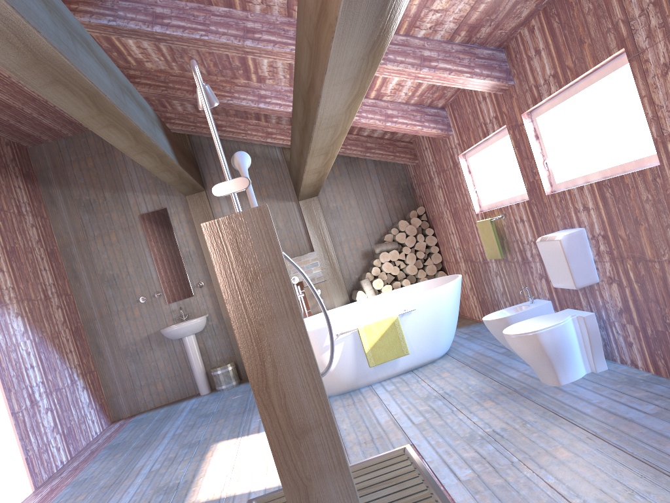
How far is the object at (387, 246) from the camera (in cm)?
733.9
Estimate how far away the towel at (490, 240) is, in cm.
514.9
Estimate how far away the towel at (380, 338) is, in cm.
492.8
